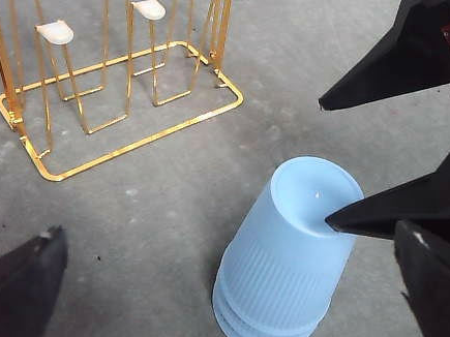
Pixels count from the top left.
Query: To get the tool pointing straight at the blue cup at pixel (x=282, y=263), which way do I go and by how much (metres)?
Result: Right: 0.029 m and down: 0.105 m.
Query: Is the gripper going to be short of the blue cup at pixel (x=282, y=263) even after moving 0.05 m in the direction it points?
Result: Yes.
